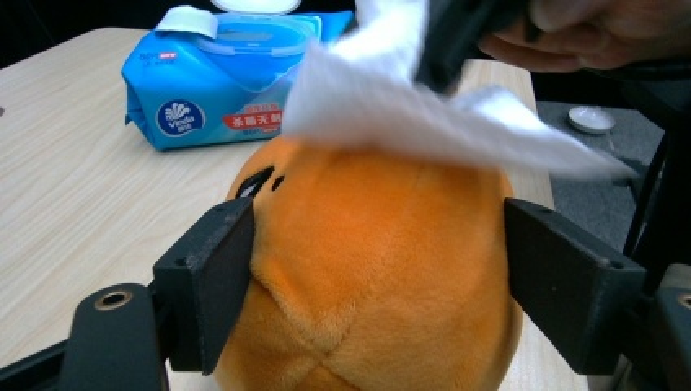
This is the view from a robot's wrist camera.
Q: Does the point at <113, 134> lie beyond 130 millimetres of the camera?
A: Yes
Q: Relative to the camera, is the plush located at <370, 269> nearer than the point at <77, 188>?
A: Yes
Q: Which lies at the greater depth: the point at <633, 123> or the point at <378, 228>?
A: The point at <633, 123>
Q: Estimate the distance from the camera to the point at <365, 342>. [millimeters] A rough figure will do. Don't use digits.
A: Seventy-two millimetres
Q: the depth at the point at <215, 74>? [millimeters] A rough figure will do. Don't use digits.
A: Two hundred fifty-four millimetres
